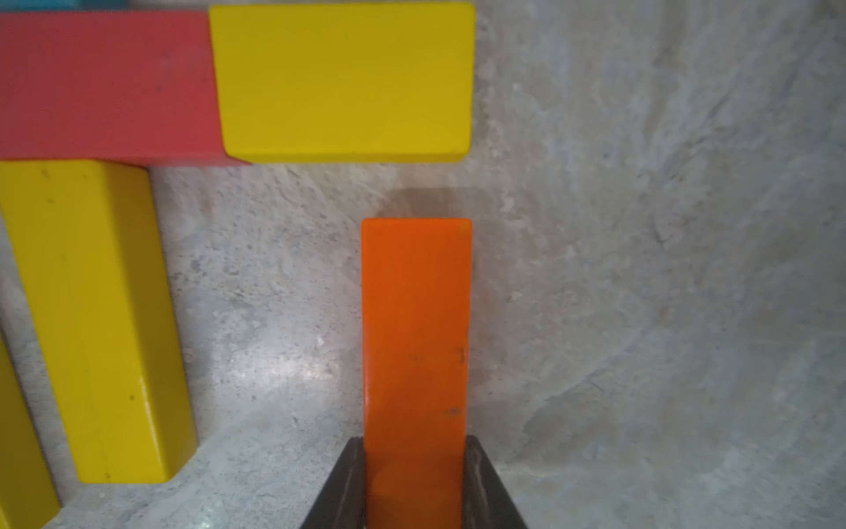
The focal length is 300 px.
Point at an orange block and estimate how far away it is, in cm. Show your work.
Pixel: (417, 329)
Edges: (363, 373), (467, 373)
Apparent span = 467 - 363 = 104 px
Real span ≈ 2.8 cm
Distance from the camera = focal length * real span / apparent span = 300 * 2.8 / 104 = 8.1 cm
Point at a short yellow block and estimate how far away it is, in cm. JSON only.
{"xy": [343, 83], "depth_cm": 7.2}
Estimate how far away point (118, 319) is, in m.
0.08
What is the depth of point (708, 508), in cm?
11.3
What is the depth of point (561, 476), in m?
0.11
